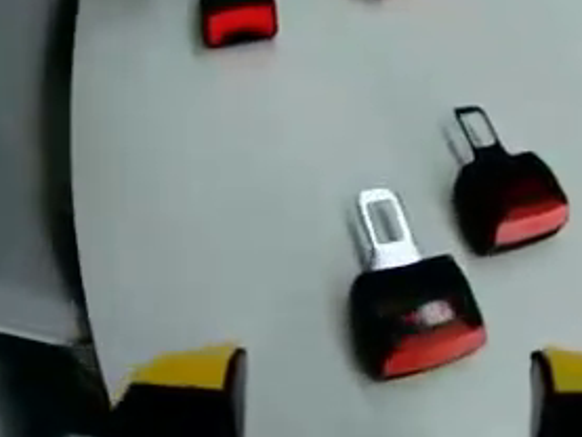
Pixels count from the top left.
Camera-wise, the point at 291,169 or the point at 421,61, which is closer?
the point at 291,169

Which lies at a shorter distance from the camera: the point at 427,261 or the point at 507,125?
the point at 427,261

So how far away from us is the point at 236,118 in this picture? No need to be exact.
10in

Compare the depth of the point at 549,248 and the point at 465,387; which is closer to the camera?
the point at 465,387

